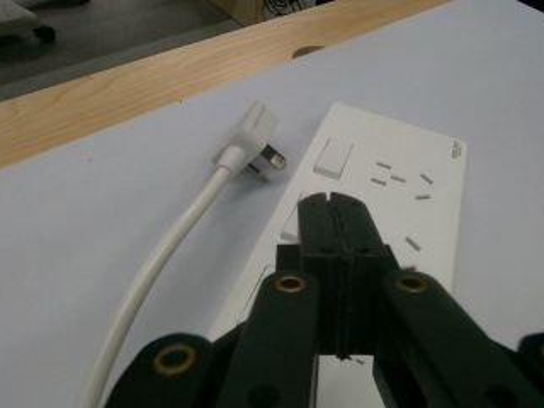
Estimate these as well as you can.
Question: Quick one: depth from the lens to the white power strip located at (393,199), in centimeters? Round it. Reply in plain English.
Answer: From where the picture was taken, the white power strip located at (393,199) is about 18 centimeters away.

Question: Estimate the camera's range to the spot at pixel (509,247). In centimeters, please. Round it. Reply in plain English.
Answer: From the viewpoint of this photo, the spot at pixel (509,247) is 20 centimeters away.

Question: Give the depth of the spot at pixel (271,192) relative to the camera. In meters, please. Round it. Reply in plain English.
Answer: From the lens, the spot at pixel (271,192) is about 0.21 meters away.

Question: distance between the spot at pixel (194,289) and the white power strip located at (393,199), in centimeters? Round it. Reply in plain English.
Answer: The spot at pixel (194,289) and the white power strip located at (393,199) are 11 centimeters apart.

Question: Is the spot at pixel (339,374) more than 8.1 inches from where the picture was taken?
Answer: nope

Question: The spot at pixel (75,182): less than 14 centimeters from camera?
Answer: nope

